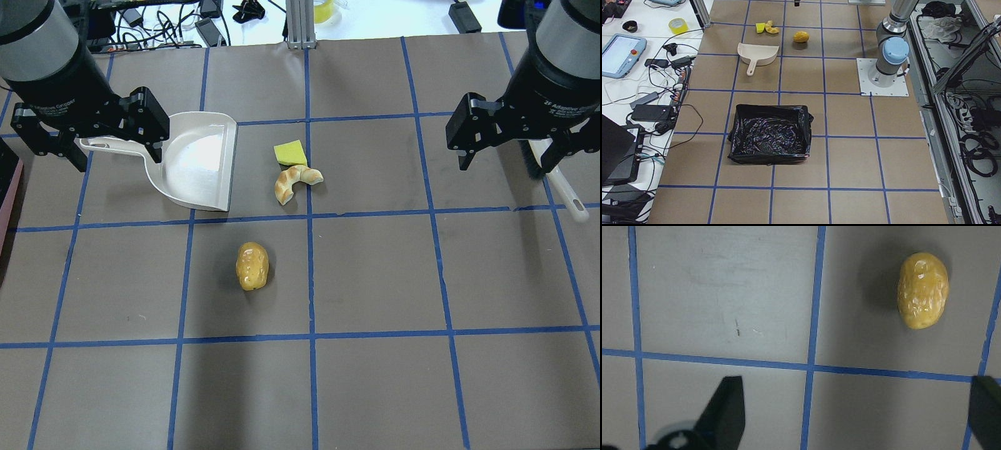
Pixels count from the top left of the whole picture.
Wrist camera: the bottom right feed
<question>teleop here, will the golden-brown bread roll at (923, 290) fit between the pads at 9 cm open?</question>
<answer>yes</answer>
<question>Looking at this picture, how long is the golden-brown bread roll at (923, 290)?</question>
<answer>9.2 cm</answer>
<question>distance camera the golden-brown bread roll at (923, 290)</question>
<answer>43.3 cm</answer>
